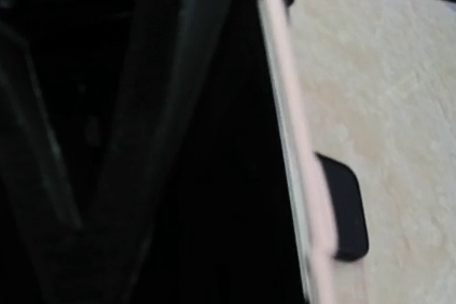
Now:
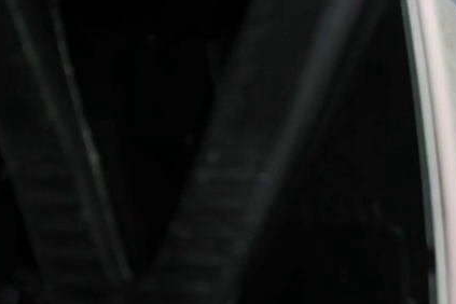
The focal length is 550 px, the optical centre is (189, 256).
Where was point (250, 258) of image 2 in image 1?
moved
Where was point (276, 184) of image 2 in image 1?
moved
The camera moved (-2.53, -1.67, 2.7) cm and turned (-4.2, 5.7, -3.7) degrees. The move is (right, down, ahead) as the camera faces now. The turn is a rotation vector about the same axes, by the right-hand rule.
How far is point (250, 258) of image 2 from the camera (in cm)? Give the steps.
Match in image 1: it moved, so can't triangulate
Estimated depth ~ 6.8 cm
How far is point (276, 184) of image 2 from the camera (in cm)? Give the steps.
Match in image 1: it moved, so can't triangulate
Estimated depth ~ 6.6 cm
